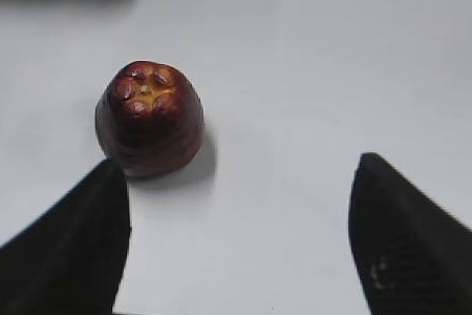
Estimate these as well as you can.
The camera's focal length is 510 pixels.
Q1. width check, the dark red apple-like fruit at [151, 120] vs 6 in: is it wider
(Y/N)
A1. N.

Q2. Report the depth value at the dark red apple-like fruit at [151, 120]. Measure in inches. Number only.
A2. 12.7

